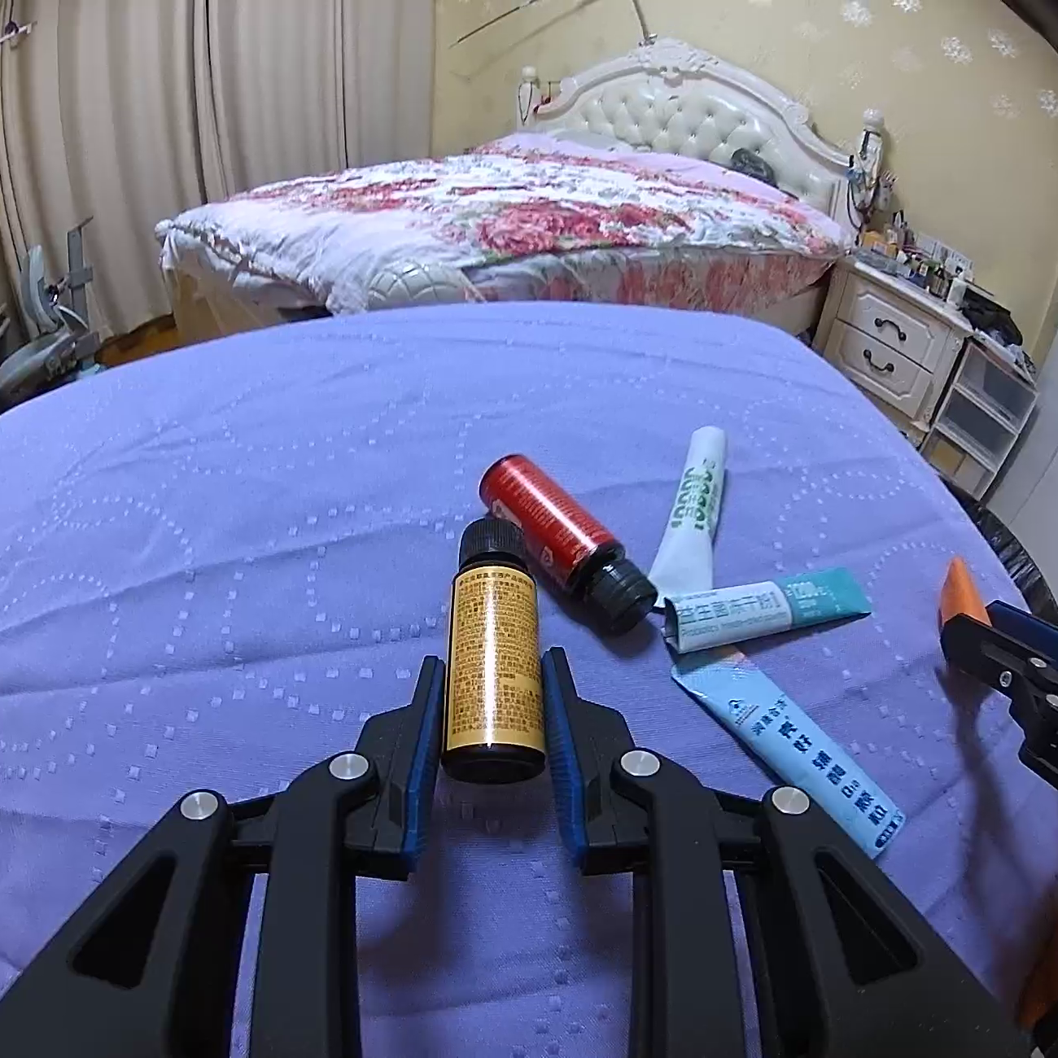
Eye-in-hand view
- more distant: the gold-labelled bottle seen at (491, 668) or the bed seen at (526, 212): The bed
- deeper object, the light blue sachet seen at (795, 749) vs the white-green sachet seen at (689, 505): The white-green sachet
- farther from viewpoint the white nightstand seen at (893, 343) vs the red bottle seen at (555, 530): The white nightstand
- the purple-covered table seen at (160, 570) depth from viewpoint: 16.6 centimetres
- the gold-labelled bottle seen at (491, 668) width: 2.1 centimetres
- depth reading for the teal sachet seen at (771, 607): 14.4 centimetres
